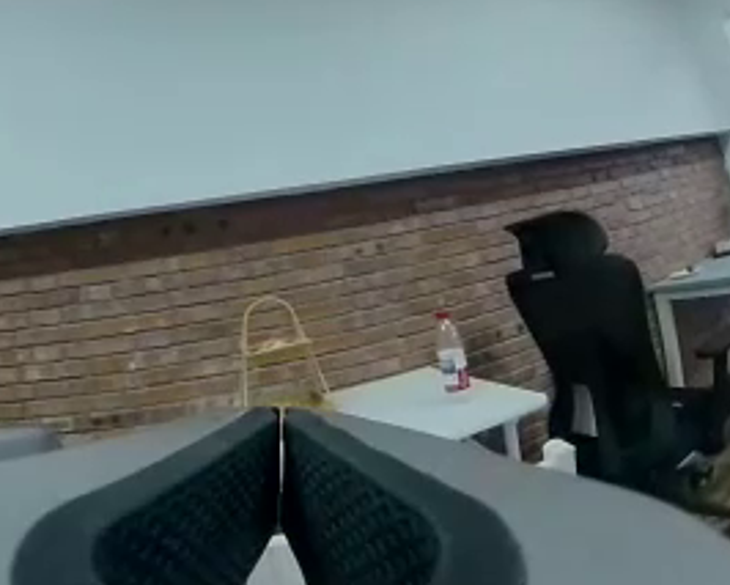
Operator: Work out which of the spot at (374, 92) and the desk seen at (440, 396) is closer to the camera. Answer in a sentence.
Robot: From the camera's viewpoint, the closer of the spot at (374, 92) and the desk seen at (440, 396) is the desk seen at (440, 396).
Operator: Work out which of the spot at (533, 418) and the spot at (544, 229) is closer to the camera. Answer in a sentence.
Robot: From the camera's viewpoint, the closer of the spot at (533, 418) and the spot at (544, 229) is the spot at (544, 229).
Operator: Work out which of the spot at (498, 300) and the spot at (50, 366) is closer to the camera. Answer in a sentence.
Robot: From the camera's viewpoint, the closer of the spot at (498, 300) and the spot at (50, 366) is the spot at (50, 366).
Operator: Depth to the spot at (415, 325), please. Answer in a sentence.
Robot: In this image, the depth of the spot at (415, 325) is roughly 1.51 meters.
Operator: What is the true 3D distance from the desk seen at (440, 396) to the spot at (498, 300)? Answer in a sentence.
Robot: The real-world distance between the desk seen at (440, 396) and the spot at (498, 300) is approximately 0.63 meters.
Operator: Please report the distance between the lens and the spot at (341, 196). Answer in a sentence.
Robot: The z-distance from the camera to the spot at (341, 196) is 1.46 meters.
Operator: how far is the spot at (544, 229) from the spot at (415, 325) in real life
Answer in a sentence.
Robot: Measured in 3D, the distance from the spot at (415, 325) to the spot at (544, 229) is 0.55 meters.
